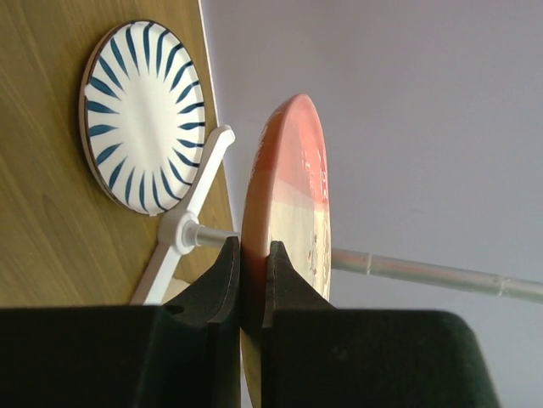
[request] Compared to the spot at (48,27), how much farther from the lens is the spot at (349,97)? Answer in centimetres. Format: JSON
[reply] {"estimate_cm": 21.3}
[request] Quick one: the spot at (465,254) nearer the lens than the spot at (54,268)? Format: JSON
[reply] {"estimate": false}
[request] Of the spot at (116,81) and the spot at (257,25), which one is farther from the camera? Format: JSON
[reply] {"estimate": "spot at (257,25)"}
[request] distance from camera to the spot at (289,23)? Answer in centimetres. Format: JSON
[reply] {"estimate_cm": 43.0}
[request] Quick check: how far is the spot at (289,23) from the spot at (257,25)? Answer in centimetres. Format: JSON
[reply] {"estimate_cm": 4.4}
